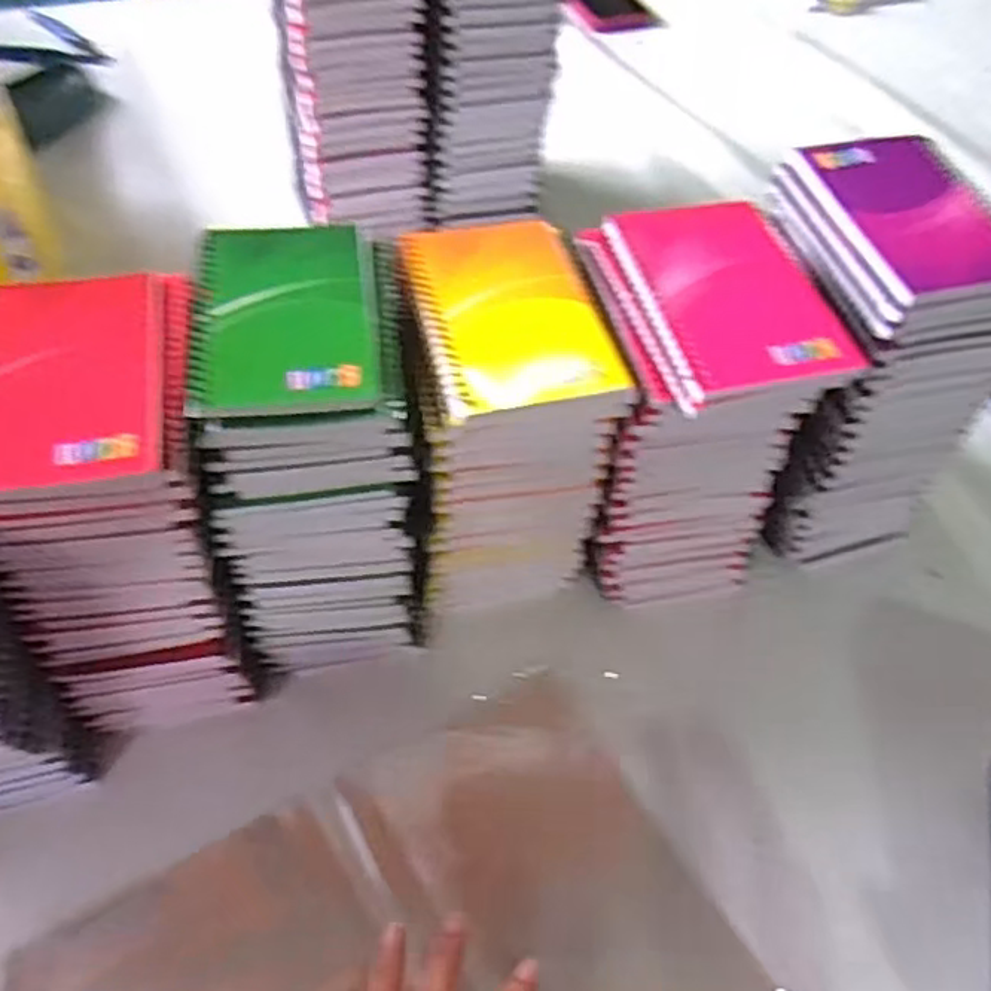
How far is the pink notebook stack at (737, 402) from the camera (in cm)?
53.1
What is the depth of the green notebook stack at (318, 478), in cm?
51.5
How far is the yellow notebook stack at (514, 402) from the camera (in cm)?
52.3
